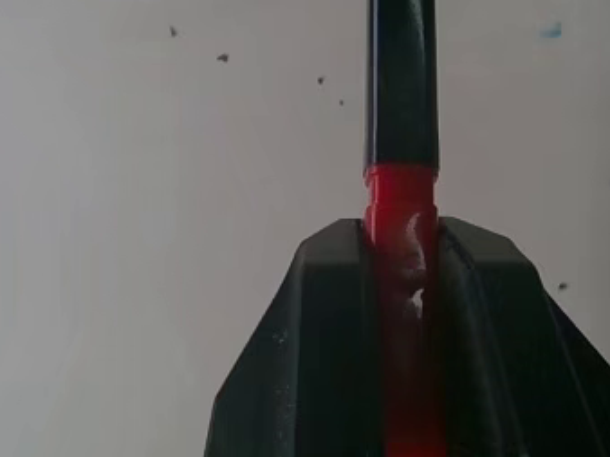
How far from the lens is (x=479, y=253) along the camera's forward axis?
78 millimetres

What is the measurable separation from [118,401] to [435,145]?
0.288ft

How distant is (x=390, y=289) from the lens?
0.289 ft

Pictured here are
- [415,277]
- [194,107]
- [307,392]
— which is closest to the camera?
[307,392]

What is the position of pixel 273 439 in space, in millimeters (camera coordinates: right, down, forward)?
(-3, 18, 63)

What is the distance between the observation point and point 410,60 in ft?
0.31

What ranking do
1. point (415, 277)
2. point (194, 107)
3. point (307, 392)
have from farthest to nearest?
point (194, 107) → point (415, 277) → point (307, 392)

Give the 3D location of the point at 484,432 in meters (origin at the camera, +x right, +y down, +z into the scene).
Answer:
(0.016, 0.019, 0.066)

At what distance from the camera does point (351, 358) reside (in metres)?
0.07

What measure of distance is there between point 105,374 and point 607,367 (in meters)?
0.11

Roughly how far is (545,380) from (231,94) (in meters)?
0.12

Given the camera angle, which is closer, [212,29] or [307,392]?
[307,392]

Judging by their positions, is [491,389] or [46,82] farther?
[46,82]

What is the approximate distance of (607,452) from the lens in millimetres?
60

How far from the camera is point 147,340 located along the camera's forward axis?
147 millimetres

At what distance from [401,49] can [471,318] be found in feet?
0.13

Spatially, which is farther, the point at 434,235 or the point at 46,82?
the point at 46,82

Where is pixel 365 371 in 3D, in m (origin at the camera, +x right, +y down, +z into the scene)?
(0.005, 0.013, 0.065)

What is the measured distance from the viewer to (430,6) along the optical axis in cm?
9.7

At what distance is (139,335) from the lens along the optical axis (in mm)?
149

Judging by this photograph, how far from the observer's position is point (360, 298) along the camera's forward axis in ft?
0.23
